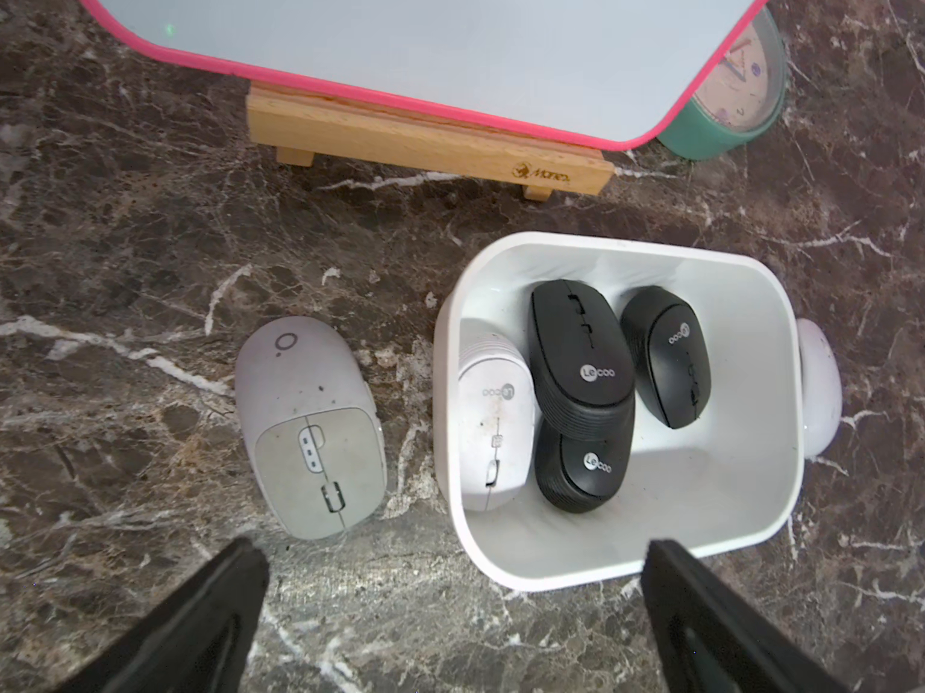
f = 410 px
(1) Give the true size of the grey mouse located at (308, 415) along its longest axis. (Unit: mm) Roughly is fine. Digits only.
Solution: 106
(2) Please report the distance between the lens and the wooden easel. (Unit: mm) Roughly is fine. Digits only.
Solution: 176
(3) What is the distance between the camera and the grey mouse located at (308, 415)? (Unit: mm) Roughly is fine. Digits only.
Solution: 188
